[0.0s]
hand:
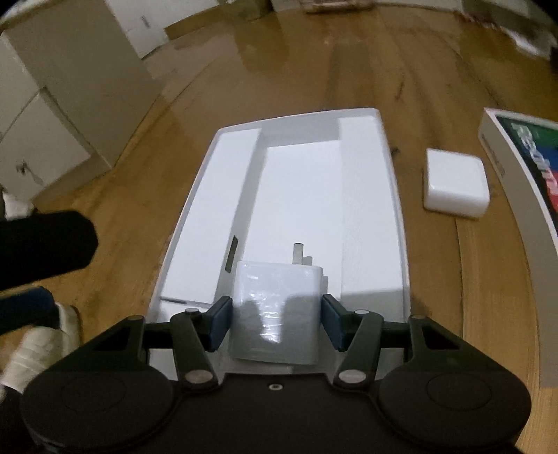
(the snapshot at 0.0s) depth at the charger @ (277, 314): 12.7 centimeters
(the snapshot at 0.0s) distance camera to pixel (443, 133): 21.5 centimeters
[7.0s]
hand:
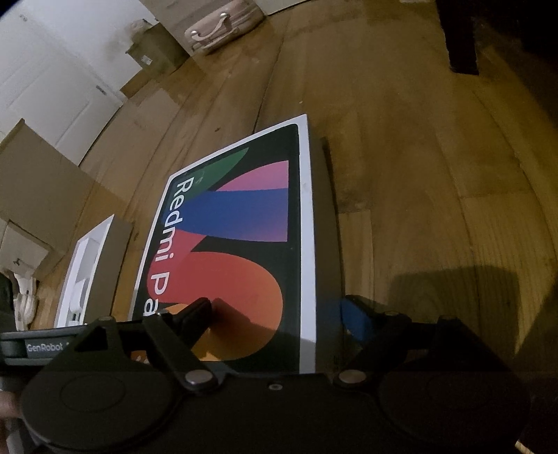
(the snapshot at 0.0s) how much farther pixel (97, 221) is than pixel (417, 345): 24.6 centimeters
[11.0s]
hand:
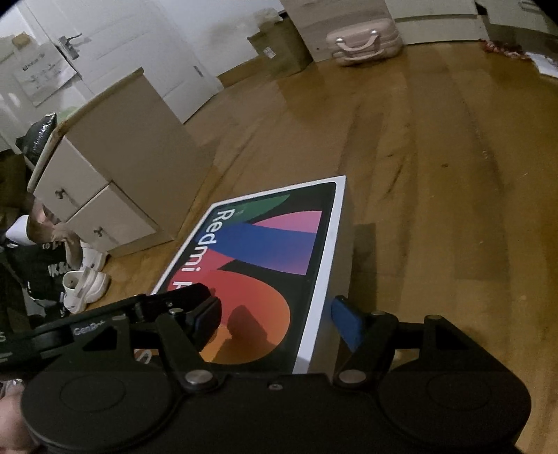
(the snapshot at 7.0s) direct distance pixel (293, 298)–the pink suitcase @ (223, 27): 79.8 centimeters
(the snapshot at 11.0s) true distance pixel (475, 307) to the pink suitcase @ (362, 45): 93.2 centimeters
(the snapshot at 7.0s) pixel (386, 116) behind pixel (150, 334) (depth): 12.0 centimeters
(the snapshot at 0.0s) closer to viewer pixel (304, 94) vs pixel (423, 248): pixel (423, 248)
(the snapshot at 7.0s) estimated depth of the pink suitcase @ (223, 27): 55.5 centimeters
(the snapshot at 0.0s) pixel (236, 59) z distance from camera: 52.0 centimeters
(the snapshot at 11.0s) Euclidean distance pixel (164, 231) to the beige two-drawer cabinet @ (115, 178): 17.3 centimeters
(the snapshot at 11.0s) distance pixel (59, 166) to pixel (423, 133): 75.2 centimeters
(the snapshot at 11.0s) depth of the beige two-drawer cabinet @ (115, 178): 47.2 centimeters
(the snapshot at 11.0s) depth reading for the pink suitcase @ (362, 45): 70.0 centimeters
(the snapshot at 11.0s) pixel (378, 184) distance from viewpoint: 37.9 centimeters
